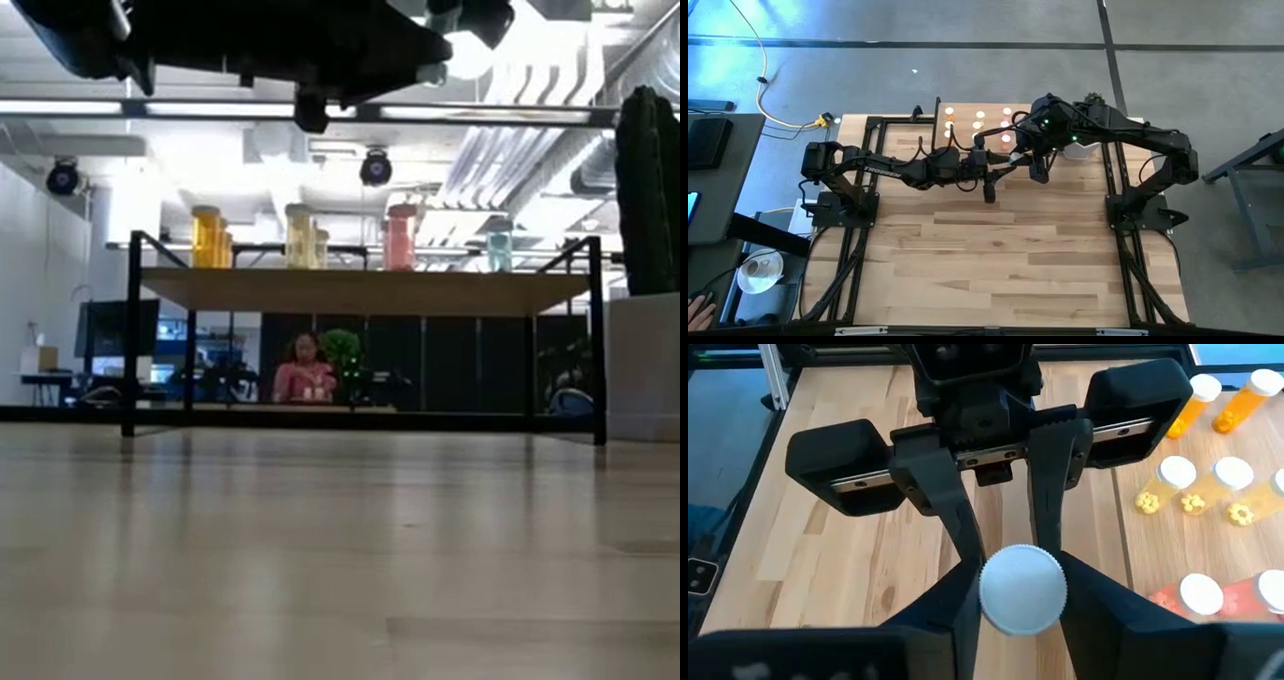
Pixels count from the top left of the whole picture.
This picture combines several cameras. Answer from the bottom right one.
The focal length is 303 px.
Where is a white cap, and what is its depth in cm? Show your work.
Pixel: (1024, 588)
Endpoints: (1023, 544), (1023, 635)
Span in pixels = 635 - 544 = 91 px
Actual span ≈ 2.6 cm
Depth = focal length * actual span / span in pixels = 303 * 2.6 / 91 = 8.7 cm
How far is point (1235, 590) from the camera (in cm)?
22.6
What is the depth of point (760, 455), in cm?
51.3
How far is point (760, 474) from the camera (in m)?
0.498
